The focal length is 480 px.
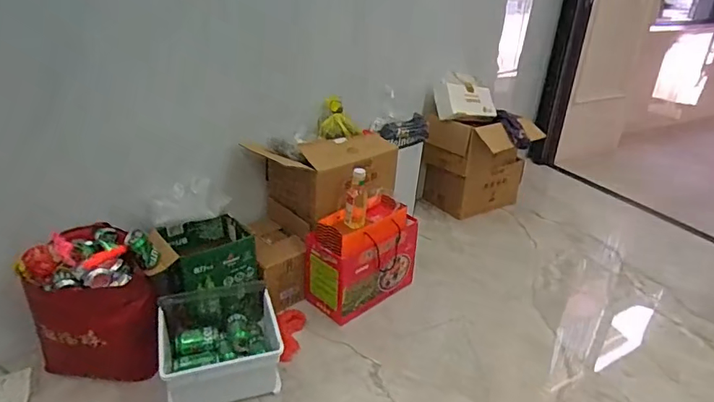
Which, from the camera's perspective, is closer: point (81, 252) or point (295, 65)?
point (81, 252)

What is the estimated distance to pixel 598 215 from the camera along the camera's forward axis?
2391mm

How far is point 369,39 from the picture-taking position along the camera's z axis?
2041 millimetres

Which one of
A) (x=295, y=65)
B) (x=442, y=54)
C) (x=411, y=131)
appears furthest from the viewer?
(x=442, y=54)

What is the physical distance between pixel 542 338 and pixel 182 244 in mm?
1215

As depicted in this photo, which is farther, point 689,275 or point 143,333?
point 689,275

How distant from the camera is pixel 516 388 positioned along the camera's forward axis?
142.8cm

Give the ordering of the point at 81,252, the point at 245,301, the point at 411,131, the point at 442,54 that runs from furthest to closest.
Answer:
1. the point at 442,54
2. the point at 411,131
3. the point at 245,301
4. the point at 81,252

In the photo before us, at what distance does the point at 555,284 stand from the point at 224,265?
1327 mm

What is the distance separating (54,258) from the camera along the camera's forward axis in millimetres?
1205

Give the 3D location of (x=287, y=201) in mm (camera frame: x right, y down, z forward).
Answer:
(-249, 1, 1713)

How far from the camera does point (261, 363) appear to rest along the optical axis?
52.46 inches

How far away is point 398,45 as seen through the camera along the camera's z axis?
2136 millimetres

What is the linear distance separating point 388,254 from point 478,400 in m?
0.543

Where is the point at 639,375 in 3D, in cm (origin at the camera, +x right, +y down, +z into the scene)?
(86.3, 53.4, 146.8)

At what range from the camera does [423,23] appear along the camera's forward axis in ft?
6.996

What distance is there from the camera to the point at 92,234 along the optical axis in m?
1.347

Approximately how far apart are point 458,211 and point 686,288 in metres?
0.972

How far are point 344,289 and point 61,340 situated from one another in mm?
800

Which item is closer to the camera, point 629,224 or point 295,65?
point 295,65

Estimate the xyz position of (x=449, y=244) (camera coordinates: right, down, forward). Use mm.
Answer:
(445, 208, 2319)

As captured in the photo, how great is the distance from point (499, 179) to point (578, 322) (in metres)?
0.884

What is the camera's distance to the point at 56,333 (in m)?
1.217
